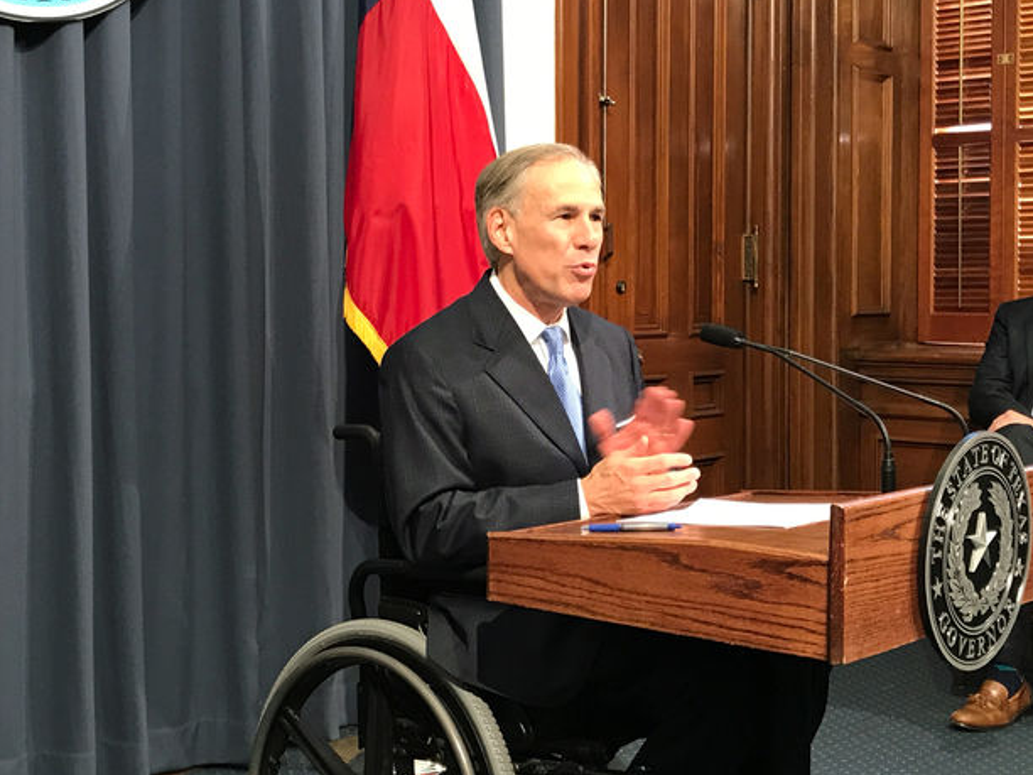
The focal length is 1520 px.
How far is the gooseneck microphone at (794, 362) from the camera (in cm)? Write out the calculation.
Edge pixels: (701, 325), (896, 486)
Physical span across the view ≈ 39.4 cm
Span in pixels = √((896 − 701)² + (486 − 325)²) = 253 px
Distance from the camera = focal length × physical span ÷ span in pixels = 1520 × 39.4 ÷ 253 = 236.7 cm
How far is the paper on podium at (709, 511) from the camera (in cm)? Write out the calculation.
Edge pixels: (619, 520), (817, 523)
Physical span across the view ≈ 26.0 cm
Span in pixels = √((817 − 619)² + (523 − 520)²) = 198 px
Distance from the camera = focal length × physical span ÷ span in pixels = 1520 × 26.0 ÷ 198 = 199.6 cm
